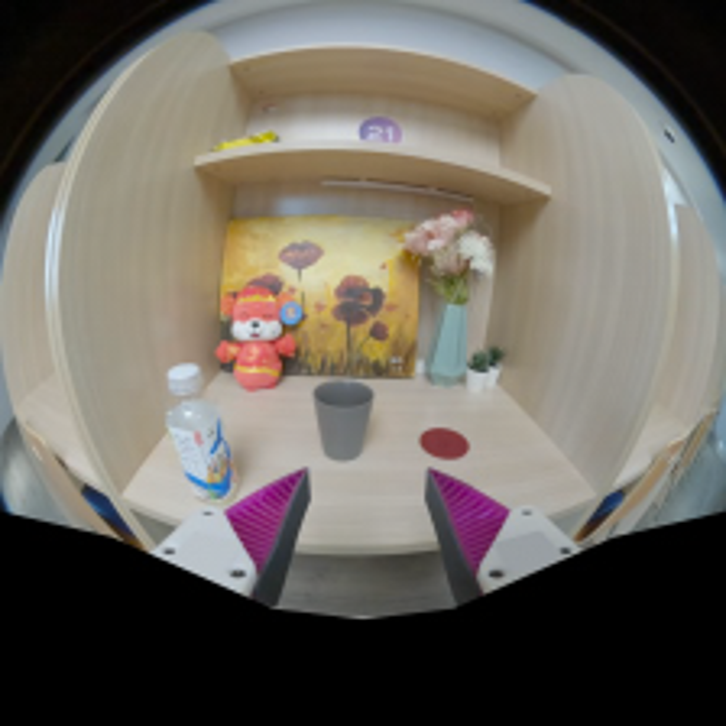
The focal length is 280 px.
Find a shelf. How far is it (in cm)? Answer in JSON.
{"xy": [364, 157], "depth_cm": 43.5}
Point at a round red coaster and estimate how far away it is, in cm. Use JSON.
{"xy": [445, 442], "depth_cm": 47.0}
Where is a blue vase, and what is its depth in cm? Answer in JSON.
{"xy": [448, 335], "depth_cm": 63.6}
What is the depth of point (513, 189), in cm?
47.1
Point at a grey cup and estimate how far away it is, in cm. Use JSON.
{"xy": [341, 416], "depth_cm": 37.1}
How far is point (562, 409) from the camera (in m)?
0.444
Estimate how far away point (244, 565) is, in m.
0.064
